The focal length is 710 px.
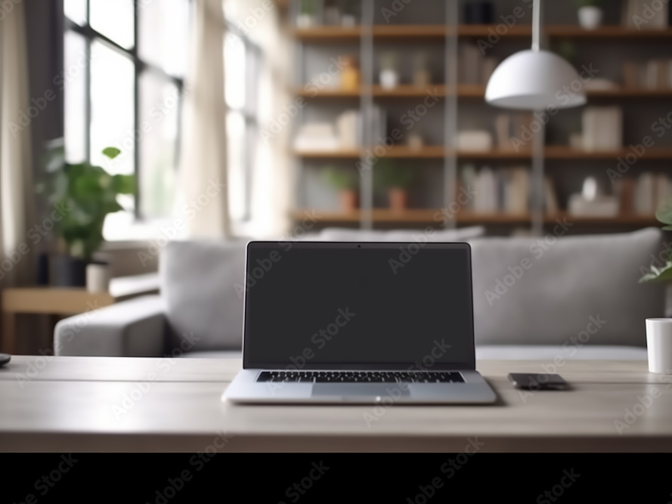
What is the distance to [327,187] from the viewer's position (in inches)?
207

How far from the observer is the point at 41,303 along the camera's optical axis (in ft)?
9.08

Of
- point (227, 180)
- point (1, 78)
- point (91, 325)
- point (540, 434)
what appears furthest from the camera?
point (227, 180)

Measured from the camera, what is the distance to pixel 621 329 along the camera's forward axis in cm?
235

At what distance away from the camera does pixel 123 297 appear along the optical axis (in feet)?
9.52

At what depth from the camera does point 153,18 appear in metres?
4.22

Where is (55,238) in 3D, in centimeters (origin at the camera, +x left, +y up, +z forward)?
(121, 6, 310)

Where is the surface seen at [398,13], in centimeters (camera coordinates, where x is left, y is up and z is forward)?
(-45, 172, 515)

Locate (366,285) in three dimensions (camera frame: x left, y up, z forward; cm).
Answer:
(-5, -5, 118)

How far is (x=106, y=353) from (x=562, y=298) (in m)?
1.45

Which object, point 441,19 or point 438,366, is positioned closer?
point 438,366

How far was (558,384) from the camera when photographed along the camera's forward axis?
1.03 metres

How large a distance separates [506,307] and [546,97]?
1.23 m

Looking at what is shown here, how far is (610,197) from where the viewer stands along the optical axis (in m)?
4.78

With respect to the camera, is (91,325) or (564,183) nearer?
(91,325)

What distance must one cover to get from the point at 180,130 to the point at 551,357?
3.10 metres

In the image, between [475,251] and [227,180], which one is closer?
[475,251]

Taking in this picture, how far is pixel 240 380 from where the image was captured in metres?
1.04

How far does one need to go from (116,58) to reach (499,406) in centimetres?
347

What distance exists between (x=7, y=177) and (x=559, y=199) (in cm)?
364

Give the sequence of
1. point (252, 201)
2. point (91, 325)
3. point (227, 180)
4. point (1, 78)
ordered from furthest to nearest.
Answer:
point (252, 201) → point (227, 180) → point (1, 78) → point (91, 325)

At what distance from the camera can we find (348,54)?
5.23 meters

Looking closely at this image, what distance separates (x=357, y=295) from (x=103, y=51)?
304 cm
